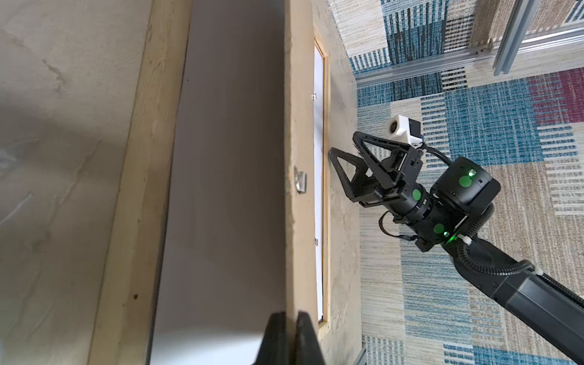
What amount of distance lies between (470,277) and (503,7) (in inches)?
23.58

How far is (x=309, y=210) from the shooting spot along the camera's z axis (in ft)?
0.349

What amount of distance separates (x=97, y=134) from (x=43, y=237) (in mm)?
51

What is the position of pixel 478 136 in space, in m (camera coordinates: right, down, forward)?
(0.489, -0.114, 0.716)

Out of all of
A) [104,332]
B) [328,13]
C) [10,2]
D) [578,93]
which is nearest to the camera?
[10,2]

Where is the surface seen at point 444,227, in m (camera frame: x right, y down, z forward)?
(0.231, 0.063, 0.418)

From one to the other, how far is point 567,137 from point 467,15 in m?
0.352

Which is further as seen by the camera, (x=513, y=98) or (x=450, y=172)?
(x=513, y=98)

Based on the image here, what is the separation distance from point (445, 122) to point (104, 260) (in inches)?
32.79

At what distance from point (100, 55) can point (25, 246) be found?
0.093m

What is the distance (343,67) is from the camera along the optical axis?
0.689 metres

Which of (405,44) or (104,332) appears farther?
(405,44)

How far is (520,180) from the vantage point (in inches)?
25.92

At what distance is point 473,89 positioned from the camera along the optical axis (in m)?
0.740

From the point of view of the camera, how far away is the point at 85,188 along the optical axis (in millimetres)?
134

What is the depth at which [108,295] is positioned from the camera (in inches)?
5.52

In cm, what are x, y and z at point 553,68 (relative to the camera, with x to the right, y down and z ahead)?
(64.7, -26.5, 66.9)

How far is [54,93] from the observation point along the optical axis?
4.88 inches

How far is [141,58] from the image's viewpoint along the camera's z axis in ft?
0.544

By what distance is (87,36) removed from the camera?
13.7cm

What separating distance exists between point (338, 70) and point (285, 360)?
25.31 inches

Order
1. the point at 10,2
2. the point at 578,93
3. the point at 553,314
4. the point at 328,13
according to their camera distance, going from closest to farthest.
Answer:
the point at 10,2 → the point at 553,314 → the point at 328,13 → the point at 578,93

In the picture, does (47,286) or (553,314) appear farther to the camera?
(553,314)
